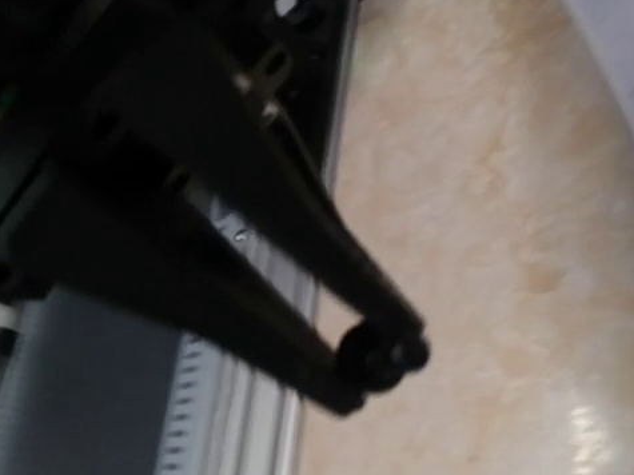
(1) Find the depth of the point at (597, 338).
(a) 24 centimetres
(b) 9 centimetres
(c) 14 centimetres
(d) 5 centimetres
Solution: (a)
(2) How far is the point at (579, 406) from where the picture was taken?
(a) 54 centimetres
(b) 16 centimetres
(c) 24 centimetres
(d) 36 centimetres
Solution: (c)
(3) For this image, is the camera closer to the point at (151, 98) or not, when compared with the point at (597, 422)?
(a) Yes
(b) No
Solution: (a)
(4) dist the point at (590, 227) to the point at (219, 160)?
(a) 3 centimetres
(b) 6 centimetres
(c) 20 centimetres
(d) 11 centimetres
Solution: (c)
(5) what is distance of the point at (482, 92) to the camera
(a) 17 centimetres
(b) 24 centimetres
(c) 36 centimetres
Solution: (c)
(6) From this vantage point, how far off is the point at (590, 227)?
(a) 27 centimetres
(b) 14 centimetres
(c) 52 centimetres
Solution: (a)
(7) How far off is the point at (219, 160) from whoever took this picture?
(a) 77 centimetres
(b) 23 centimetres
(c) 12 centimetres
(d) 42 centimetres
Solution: (c)
